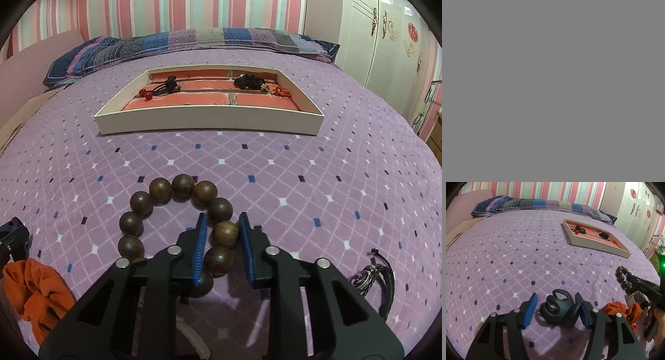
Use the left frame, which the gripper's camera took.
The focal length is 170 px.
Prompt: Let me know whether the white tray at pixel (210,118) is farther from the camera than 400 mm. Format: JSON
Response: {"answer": false}

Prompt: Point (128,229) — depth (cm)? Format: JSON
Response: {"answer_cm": 10.9}

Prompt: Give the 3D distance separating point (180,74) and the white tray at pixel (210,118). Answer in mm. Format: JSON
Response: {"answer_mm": 253}

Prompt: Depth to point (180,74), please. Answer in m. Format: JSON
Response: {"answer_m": 0.360}

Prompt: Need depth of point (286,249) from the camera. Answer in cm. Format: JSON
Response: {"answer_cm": 11.2}

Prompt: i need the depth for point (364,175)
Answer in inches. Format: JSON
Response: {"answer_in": 6.4}

